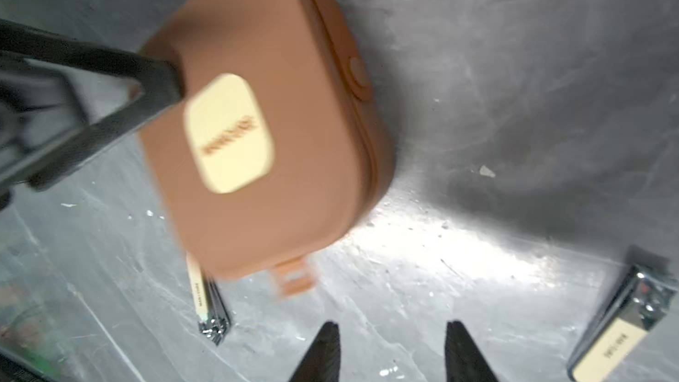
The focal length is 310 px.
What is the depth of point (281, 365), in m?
0.188
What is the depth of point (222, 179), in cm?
12.4
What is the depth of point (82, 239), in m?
0.237
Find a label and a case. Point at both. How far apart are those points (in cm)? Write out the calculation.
Label: pixel (227, 128), depth ≈ 11.9 cm
Case: pixel (269, 155), depth ≈ 11.4 cm
Gap across the image ≈ 2.1 cm
Depth gap = 11.9 - 11.4 = 0.5 cm
Distance = √(gap across the image² + depth gap²) = √(2.1² + 0.5²) = 2.2 cm
